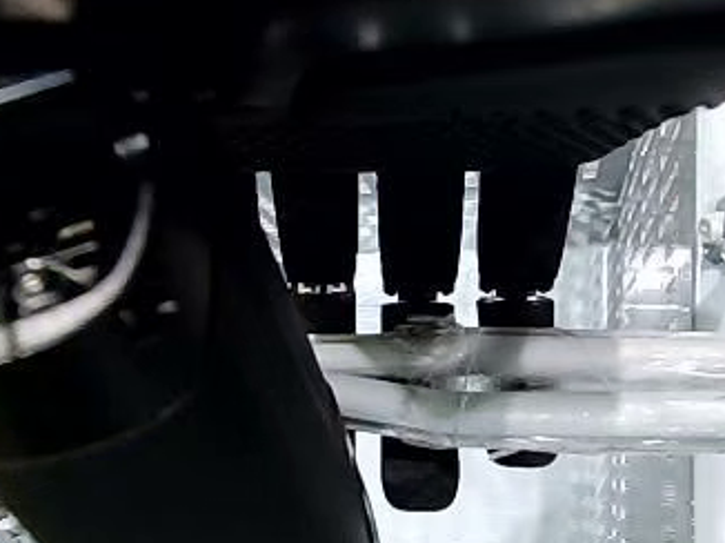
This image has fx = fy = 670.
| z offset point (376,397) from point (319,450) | 0.02 m |
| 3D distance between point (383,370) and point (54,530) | 0.05 m |
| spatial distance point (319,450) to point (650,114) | 0.05 m |
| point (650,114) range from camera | 0.07 m |
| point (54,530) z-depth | 0.06 m |
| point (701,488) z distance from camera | 0.19 m |
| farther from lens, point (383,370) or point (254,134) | point (383,370) |
